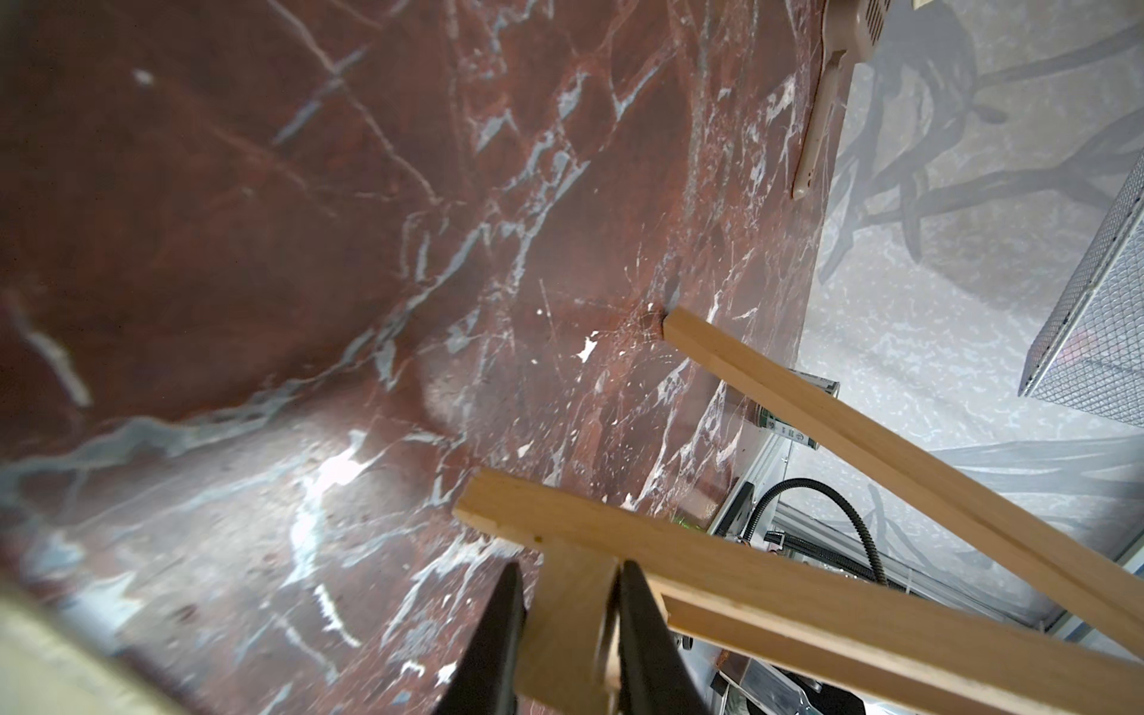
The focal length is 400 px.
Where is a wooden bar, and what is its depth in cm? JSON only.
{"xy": [745, 366], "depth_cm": 20.5}
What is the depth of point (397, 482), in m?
0.126
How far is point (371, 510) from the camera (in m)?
0.122
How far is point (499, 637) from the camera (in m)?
0.070
